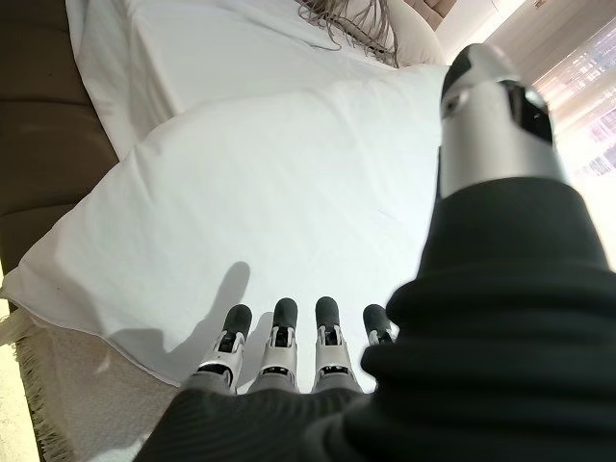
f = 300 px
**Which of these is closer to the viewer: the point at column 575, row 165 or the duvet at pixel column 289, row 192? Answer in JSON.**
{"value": "duvet at pixel column 289, row 192"}

